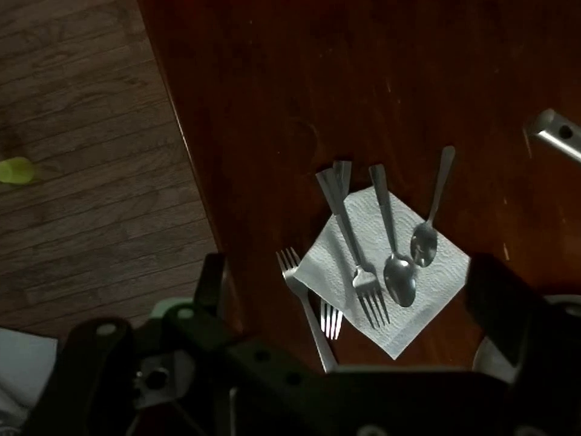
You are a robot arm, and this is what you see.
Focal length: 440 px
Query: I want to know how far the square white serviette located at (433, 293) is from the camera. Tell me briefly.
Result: About 51.0 centimetres from the camera.
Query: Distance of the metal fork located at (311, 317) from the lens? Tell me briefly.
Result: Roughly 51.2 centimetres from the viewpoint.
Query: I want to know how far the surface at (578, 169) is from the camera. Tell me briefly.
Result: It's about 49.1 centimetres away.
